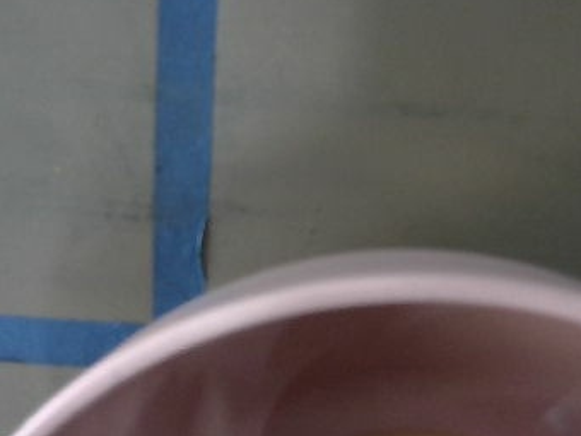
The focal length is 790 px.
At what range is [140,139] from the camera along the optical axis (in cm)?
13.9

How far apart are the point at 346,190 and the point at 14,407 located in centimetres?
7.8

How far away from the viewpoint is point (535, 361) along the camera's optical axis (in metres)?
0.140

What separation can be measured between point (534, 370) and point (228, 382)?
55 millimetres

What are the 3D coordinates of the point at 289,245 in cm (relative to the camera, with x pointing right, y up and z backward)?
(0.0, -0.5, -14.5)

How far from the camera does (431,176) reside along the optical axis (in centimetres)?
14.1

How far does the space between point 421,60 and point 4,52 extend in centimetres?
7.1

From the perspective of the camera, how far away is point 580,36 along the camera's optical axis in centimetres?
13.3

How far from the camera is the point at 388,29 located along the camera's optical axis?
133 millimetres

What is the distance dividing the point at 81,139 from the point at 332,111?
0.044 meters

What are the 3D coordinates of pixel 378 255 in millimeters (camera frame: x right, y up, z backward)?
(16, -7, -139)

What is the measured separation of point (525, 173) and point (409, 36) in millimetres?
32

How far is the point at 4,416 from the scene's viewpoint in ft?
0.514

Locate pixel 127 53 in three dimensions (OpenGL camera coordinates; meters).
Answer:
(-0.028, 0.028, -0.135)

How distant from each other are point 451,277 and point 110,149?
0.063 meters

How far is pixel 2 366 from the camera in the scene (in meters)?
0.153

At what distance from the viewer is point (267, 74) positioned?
136mm

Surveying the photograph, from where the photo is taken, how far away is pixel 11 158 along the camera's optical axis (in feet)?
0.463
